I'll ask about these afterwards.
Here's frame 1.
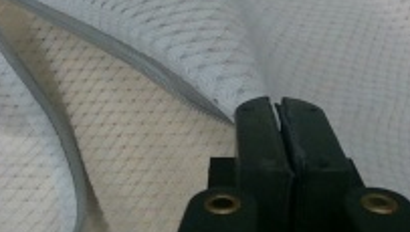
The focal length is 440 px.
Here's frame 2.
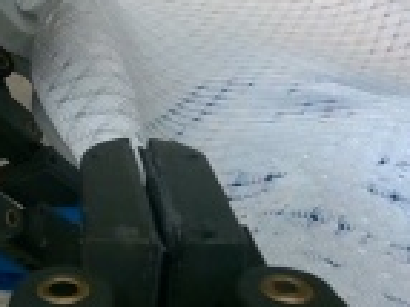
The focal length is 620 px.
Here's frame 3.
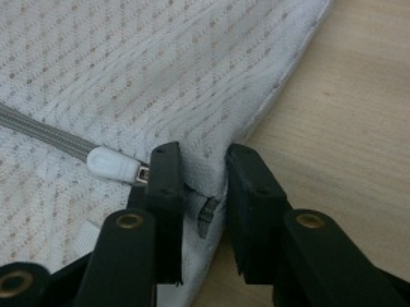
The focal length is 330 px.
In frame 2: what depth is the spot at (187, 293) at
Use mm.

81 mm, roughly.

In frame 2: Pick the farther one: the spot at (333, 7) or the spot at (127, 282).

I think the spot at (333, 7).

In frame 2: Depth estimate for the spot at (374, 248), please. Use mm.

Around 236 mm.

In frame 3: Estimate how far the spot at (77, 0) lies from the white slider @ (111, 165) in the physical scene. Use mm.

Somewhere around 84 mm.

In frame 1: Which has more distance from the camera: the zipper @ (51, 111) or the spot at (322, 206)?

the zipper @ (51, 111)

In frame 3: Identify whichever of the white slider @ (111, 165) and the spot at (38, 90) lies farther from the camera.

The spot at (38, 90), I'd say.

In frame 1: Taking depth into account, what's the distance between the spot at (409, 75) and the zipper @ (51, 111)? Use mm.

roughly 185 mm

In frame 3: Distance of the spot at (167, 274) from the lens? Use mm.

78 mm, roughly.

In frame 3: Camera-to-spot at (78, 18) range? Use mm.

Its depth is about 131 mm.

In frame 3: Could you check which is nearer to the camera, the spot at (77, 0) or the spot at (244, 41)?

That would be the spot at (244, 41).

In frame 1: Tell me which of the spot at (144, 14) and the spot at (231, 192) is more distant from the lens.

That's the spot at (144, 14).

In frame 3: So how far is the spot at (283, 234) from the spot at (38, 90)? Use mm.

That's roughly 108 mm.

